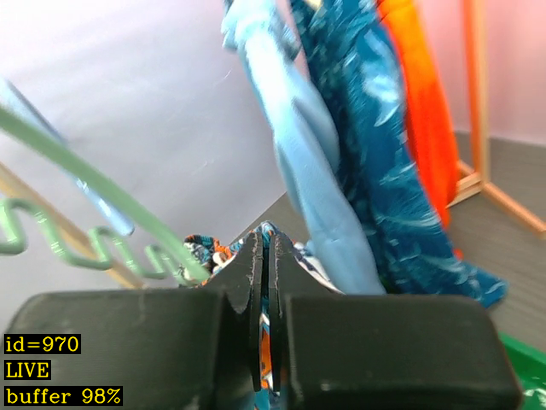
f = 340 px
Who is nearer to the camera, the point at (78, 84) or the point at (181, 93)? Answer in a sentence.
That's the point at (78, 84).
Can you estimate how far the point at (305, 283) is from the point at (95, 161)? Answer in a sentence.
It's about 60.6 cm.
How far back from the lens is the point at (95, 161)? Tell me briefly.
About 59.0 cm.
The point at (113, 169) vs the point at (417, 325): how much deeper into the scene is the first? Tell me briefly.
57.8 cm behind.
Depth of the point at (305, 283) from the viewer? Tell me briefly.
9.1 cm from the camera.
